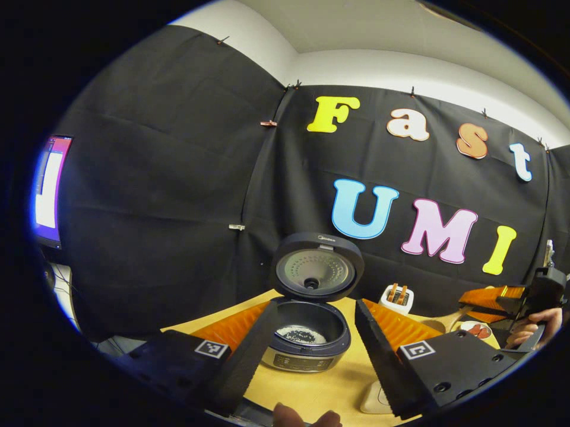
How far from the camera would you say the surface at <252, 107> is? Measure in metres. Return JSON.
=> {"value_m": 1.052}
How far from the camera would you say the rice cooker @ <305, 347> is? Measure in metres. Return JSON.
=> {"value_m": 0.316}
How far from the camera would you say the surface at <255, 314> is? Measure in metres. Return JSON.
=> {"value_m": 0.122}
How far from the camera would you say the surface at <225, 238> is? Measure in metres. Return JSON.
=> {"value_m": 1.100}
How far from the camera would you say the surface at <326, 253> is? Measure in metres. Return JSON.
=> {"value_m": 0.426}
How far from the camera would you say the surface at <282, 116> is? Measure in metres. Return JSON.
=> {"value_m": 1.193}
